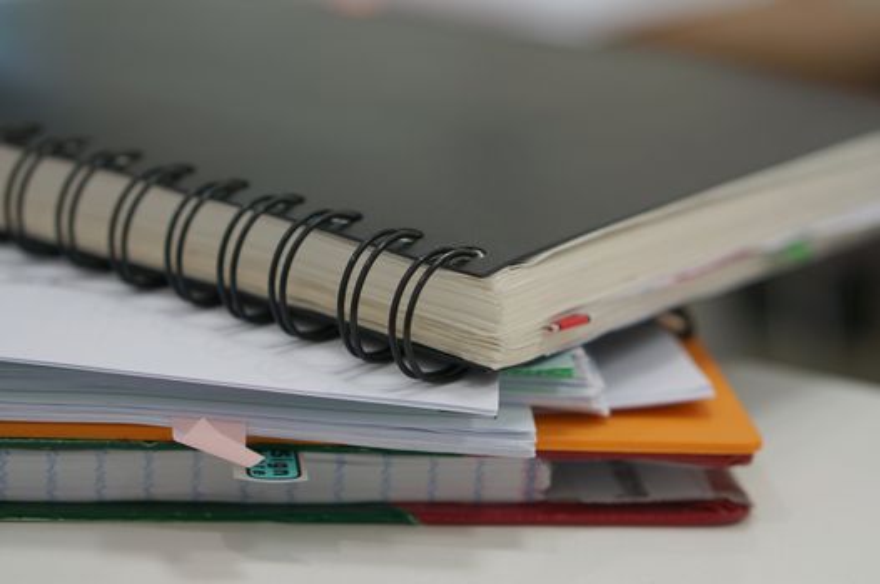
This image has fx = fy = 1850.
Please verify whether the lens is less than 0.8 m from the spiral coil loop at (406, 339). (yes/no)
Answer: yes
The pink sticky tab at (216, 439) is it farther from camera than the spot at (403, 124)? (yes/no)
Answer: no
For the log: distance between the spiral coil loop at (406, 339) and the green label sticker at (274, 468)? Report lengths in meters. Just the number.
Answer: 0.03
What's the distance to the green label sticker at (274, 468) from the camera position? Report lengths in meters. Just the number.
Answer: 0.35
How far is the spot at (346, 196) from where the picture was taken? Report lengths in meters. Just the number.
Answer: 0.37
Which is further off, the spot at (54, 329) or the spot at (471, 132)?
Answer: spot at (471, 132)
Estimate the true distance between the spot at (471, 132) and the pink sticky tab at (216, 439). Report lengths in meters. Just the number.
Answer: 0.12
